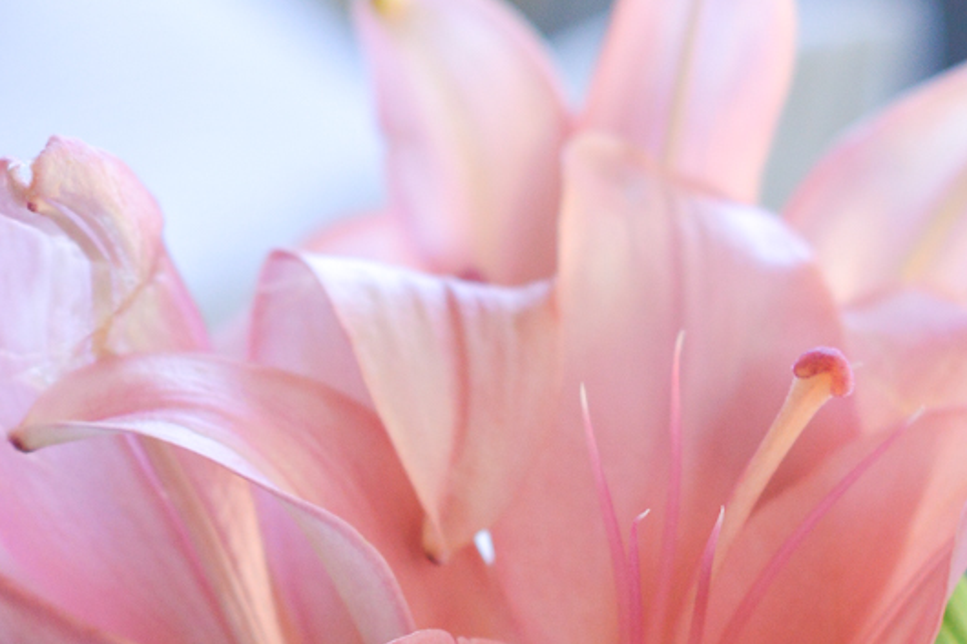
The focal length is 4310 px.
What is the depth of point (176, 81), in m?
1.27
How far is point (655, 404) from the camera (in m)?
0.61
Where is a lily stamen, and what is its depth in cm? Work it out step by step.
Pixel: (785, 431)
Opposite edges: (719, 546), (838, 353)
Size in pixels = √((838 - 719)² + (546 - 353)²) = 227 px
Real size ≈ 3.0 cm
Distance = focal length · real size / size in pixels = 4310 · 3.0 / 227 = 57.0 cm
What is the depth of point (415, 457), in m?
0.59
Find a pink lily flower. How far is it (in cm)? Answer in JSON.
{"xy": [104, 529], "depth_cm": 61.5}
